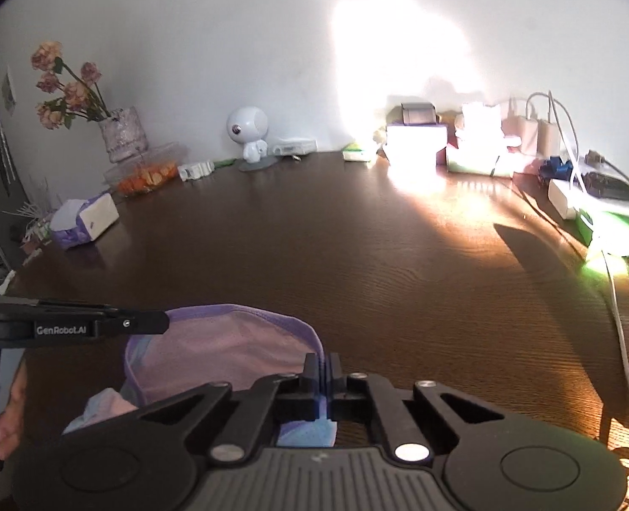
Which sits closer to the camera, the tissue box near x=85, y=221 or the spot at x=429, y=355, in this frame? spot at x=429, y=355
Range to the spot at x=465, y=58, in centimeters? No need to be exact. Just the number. 40
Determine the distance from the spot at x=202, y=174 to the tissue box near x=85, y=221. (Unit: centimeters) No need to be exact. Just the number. 28
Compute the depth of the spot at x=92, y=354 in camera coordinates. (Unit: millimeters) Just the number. 246
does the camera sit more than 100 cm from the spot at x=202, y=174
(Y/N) N
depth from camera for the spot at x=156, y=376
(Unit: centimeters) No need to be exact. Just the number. 19
